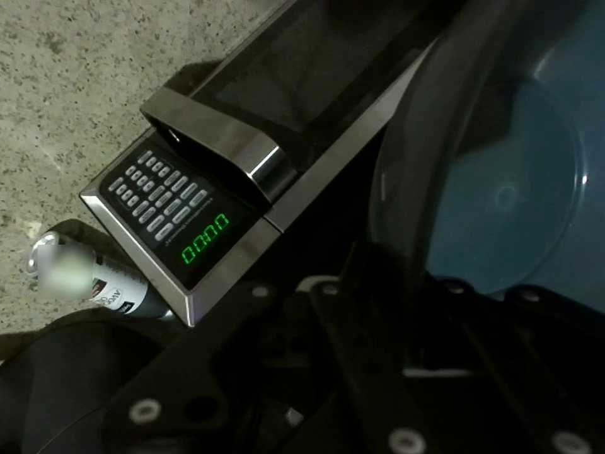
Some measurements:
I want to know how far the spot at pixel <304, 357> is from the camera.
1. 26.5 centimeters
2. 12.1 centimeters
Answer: 2
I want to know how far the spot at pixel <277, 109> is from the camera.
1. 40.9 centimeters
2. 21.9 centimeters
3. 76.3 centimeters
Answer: 1
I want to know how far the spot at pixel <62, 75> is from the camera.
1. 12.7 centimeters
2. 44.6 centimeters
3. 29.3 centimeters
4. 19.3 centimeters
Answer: 2
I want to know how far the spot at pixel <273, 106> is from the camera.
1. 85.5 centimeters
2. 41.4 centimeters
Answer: 2
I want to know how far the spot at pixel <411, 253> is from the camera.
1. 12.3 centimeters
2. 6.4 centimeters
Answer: 1
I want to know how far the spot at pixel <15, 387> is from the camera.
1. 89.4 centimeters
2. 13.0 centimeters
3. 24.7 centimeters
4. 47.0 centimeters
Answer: 4
